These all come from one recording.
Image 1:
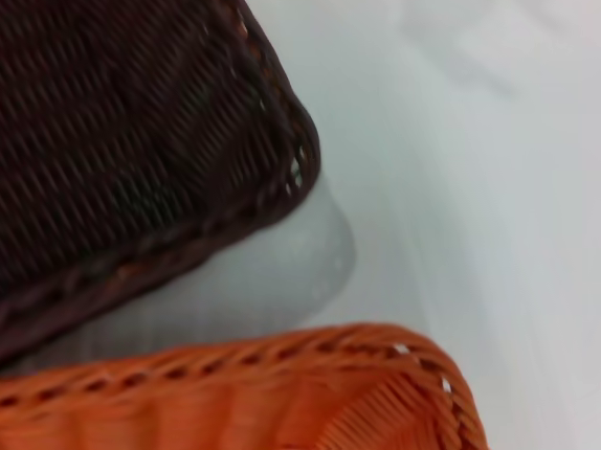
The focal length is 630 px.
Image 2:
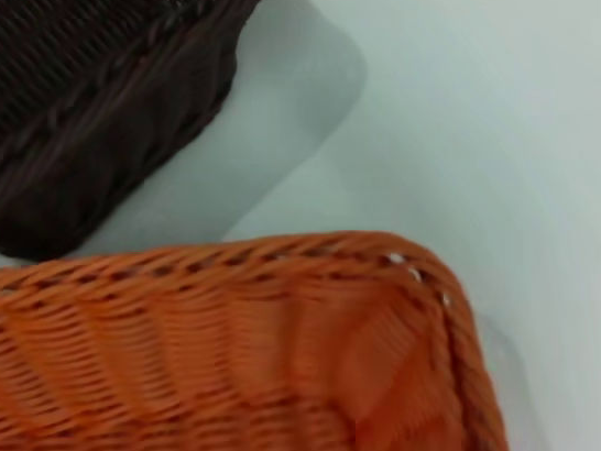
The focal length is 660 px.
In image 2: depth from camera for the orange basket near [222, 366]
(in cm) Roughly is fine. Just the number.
26

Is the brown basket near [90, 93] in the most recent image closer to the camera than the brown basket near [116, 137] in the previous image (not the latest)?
Yep

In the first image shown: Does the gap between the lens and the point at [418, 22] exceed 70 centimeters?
Nope

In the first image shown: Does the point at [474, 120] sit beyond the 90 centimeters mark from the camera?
Nope

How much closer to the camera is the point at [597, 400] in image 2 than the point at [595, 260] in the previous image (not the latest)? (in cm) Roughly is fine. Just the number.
8

